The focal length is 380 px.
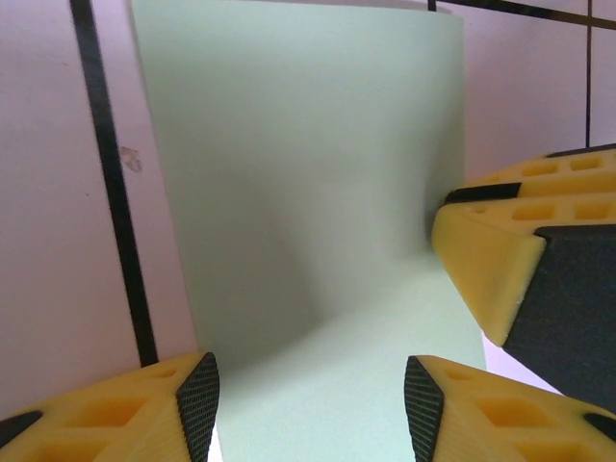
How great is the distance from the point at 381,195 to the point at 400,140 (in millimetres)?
19

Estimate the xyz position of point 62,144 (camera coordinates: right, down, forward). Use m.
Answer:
(-0.049, -0.018, 0.075)

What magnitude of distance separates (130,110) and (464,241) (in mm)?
91

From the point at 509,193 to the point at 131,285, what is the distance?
0.360 ft

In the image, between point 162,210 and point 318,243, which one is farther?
point 318,243

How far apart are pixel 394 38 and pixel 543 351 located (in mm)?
97

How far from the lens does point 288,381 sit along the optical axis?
10.7 cm

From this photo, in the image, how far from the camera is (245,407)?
0.10 meters

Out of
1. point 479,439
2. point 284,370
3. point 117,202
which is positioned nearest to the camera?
point 479,439

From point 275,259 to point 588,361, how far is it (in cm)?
8.0

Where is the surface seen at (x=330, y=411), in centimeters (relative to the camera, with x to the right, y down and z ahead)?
(0.7, 5.4, 11.6)

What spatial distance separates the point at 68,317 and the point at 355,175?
80 mm

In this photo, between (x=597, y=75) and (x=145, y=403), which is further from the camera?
(x=597, y=75)

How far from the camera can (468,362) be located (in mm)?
147

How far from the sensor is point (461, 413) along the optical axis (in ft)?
0.21

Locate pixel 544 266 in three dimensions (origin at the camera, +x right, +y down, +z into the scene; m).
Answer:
(0.054, 0.007, 0.086)

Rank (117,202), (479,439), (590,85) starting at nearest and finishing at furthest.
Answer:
(479,439) < (117,202) < (590,85)

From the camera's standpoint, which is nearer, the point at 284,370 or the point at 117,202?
the point at 117,202

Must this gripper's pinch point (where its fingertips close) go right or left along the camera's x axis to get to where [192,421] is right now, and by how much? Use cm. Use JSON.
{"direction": "left", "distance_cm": 2.4}

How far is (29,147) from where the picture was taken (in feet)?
0.24

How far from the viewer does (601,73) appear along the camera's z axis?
17.7cm

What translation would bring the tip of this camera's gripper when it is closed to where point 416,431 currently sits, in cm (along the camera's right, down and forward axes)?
(2.3, 1.1, -0.8)

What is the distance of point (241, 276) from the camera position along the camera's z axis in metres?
0.10

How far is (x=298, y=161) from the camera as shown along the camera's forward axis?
0.10m

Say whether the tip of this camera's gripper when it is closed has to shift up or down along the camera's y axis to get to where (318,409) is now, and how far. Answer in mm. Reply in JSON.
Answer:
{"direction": "down", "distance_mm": 18}

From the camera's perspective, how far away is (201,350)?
0.09 metres

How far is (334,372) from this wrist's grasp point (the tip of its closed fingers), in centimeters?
2.4
